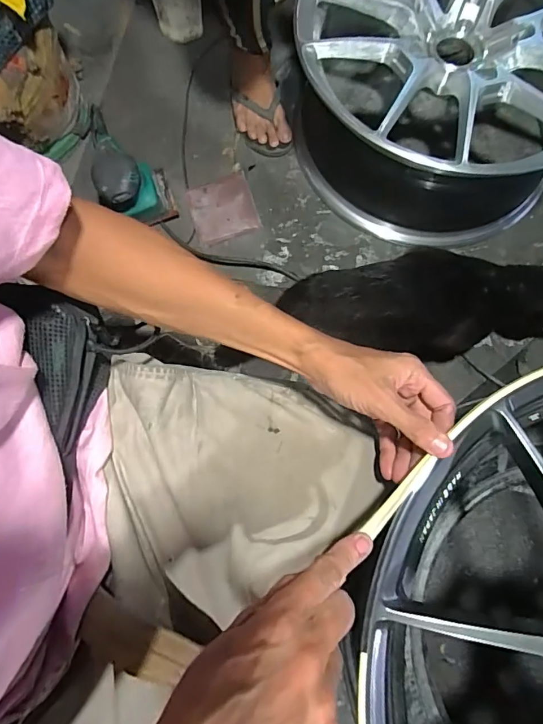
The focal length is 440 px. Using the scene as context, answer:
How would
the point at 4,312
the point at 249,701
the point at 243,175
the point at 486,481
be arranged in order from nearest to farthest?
1. the point at 249,701
2. the point at 4,312
3. the point at 486,481
4. the point at 243,175

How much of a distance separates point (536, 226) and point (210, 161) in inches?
25.49

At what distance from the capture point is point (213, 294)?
0.359 m

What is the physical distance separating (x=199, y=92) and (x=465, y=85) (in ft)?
1.791

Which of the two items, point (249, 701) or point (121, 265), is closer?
point (249, 701)

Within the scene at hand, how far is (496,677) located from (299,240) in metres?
0.736

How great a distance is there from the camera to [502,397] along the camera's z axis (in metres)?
0.365

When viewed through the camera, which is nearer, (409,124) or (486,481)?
(486,481)

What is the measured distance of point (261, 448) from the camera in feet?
1.350

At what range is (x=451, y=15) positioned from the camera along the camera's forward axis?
625mm

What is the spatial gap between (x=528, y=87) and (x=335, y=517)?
0.630 metres

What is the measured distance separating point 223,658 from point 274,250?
644mm

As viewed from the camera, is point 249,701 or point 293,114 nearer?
point 249,701

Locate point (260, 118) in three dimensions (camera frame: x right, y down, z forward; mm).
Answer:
(-22, -476, 801)

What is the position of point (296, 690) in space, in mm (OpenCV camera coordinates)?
(15, 171, 258)

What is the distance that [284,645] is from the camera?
26.5 centimetres

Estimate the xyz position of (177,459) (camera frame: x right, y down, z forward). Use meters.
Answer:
(-0.081, 0.082, 0.406)

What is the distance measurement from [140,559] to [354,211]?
2.141 ft

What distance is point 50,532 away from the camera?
32.4 cm

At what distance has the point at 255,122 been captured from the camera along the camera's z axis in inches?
31.72

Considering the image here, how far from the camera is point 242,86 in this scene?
82.0 cm

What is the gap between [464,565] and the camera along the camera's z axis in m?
0.695

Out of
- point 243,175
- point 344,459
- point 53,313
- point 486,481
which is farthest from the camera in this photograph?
point 243,175
